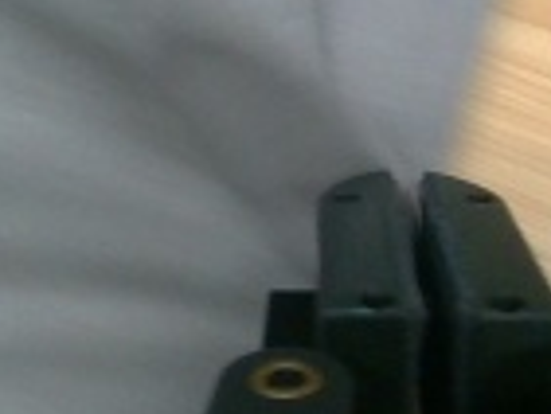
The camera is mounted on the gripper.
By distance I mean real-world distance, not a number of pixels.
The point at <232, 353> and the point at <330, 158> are 1 in apart.
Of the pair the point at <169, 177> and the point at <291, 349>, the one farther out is the point at <169, 177>.
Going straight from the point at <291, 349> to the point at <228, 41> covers 2 in.
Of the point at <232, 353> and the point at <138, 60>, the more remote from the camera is the point at <138, 60>.
